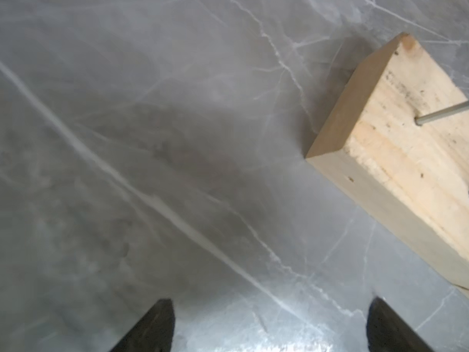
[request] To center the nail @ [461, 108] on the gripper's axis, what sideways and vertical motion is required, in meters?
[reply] You'd move 0.093m to the right and 0.056m up.
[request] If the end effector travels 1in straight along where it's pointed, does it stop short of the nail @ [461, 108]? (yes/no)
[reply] Yes.
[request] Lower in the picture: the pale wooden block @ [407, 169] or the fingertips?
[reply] The fingertips are lower in the picture.
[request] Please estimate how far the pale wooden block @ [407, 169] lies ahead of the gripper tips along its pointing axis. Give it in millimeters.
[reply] Looks like 57mm.
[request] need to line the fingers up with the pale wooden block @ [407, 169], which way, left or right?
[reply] right
